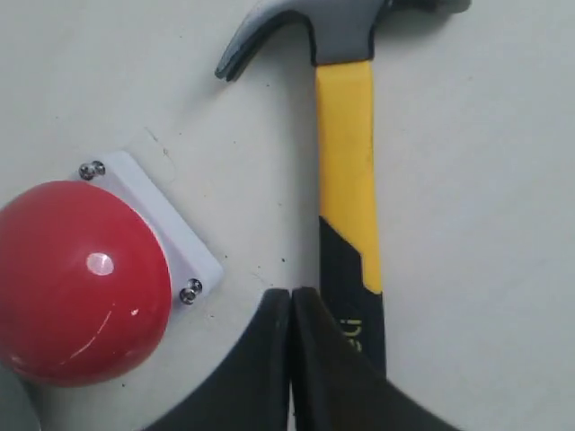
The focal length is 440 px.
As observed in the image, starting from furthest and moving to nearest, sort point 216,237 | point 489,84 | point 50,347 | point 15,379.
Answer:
point 15,379, point 216,237, point 489,84, point 50,347

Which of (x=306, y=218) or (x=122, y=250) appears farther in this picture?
(x=306, y=218)

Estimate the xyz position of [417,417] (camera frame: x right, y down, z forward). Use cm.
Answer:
(1.8, 3.1, 6.3)

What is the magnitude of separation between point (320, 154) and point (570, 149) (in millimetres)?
109

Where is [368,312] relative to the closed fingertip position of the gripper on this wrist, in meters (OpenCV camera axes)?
(0.035, 0.017, 0.078)

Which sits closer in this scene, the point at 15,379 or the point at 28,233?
the point at 28,233

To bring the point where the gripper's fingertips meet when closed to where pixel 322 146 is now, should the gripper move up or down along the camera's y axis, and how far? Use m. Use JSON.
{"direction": "up", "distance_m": 0.056}

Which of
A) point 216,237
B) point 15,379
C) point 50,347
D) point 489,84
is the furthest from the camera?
point 15,379

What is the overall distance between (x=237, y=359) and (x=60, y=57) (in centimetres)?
21.2

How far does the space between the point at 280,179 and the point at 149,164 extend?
7.0 centimetres

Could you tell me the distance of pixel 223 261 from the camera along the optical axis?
0.232m

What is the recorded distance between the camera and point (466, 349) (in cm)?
21.6

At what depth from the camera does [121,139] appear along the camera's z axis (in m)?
0.232

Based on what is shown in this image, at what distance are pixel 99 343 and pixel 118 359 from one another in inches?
0.47

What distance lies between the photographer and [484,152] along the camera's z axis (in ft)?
0.659

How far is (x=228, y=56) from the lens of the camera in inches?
7.85

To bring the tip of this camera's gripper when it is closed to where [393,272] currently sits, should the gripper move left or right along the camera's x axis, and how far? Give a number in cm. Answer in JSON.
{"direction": "right", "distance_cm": 5.1}

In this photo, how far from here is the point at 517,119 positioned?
7.74 inches

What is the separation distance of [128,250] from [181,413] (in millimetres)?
131

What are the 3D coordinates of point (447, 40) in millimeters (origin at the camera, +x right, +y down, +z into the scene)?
(71, -69, 197)

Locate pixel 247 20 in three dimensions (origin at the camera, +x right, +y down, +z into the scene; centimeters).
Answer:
(-1.7, -7.7, 19.4)

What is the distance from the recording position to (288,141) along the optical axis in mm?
216

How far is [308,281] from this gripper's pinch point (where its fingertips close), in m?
0.106

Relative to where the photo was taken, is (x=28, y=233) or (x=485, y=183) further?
(x=485, y=183)

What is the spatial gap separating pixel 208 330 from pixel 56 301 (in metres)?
0.089

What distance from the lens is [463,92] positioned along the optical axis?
0.652 ft

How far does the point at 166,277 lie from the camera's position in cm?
19.1
